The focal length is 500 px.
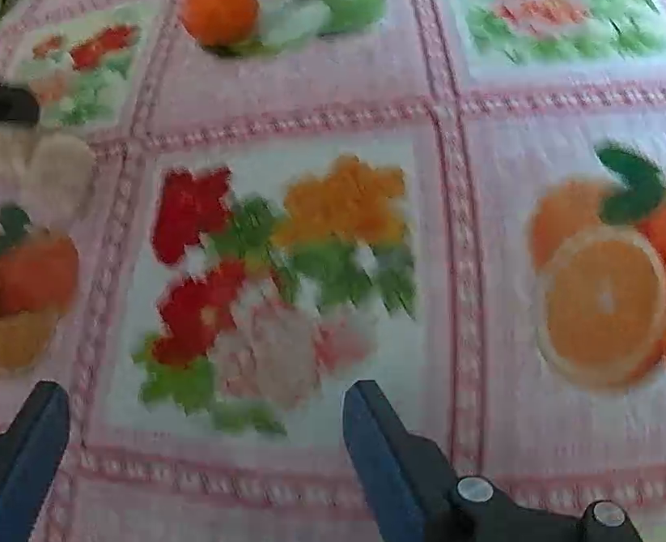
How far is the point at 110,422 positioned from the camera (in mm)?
141

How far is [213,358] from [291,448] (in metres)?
0.04

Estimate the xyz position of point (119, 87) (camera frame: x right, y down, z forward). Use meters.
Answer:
(-0.095, -0.086, 0.203)

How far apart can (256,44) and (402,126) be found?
79 millimetres

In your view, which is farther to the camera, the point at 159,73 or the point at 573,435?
the point at 159,73

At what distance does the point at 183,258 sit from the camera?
0.16 metres

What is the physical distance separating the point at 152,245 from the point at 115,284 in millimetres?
19

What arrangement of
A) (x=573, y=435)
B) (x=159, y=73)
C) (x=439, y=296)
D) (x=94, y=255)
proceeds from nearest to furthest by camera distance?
1. (x=573, y=435)
2. (x=439, y=296)
3. (x=94, y=255)
4. (x=159, y=73)

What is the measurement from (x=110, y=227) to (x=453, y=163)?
12.4 cm

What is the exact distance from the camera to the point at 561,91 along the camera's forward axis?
0.16m

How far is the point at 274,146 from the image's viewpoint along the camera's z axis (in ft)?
0.56

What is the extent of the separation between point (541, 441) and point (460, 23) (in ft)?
0.50

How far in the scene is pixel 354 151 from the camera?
0.17m

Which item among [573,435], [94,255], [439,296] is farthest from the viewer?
[94,255]

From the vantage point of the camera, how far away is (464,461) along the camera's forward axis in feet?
0.40

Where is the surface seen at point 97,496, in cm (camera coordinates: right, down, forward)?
(-7.0, 7.2, 13.2)

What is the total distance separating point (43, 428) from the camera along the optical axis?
0.08m

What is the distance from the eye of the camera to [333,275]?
0.15 m

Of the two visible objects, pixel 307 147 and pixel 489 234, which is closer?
pixel 489 234

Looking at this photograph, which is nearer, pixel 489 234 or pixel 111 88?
pixel 489 234

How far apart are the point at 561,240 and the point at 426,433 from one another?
67 millimetres

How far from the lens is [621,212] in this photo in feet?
0.44

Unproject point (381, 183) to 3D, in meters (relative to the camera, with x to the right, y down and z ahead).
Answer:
(0.016, -0.028, 0.158)
